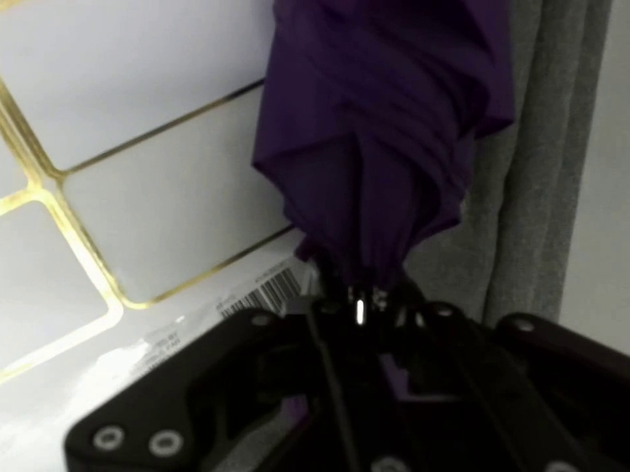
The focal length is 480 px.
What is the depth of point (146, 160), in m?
0.162
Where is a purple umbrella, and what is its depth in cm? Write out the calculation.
Position in the image: (380, 118)
Edge pixels: (254, 144), (474, 144)
Span in the image = 474 − 254 = 220 px
Physical span ≈ 6.8 cm
Distance from the camera = focal length × physical span ÷ span in the image = 480 × 6.8 ÷ 220 = 14.8 cm
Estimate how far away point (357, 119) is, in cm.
13.7
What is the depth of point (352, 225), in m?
0.143
